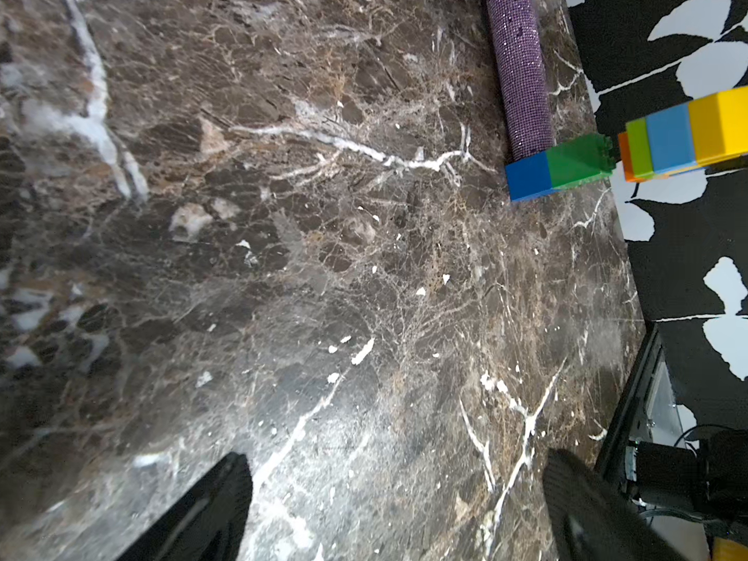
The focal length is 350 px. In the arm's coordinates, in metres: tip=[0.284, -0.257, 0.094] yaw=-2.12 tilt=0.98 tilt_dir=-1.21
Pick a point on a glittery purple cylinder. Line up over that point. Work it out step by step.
Glittery purple cylinder: pixel (517, 61)
Going straight down, the gripper lands at: (267, 425)
Gap right in the image ~ 0.194 m
Gap up in the image ~ 0.273 m
Image right, in the arm's axes = (cos(yaw), sin(yaw)) = (cos(-2.12), sin(-2.12)) = (-0.522, -0.853)
Image up, in the arm's axes = (-sin(yaw), cos(yaw)) = (0.853, -0.522)
Move = gap right * image right + gap up * image up = 0.194 * (-0.522, -0.853) + 0.273 * (0.853, -0.522) = (0.132, -0.308) m
New position = tip + move = (0.284, -0.257) + (0.132, -0.308) = (0.416, -0.565) m
Length of the move = sqrt(0.132**2 + (-0.308)**2) = 0.335 m
Lined up before moving (within 0.02 m)? 0.335 >= 0.02, so no
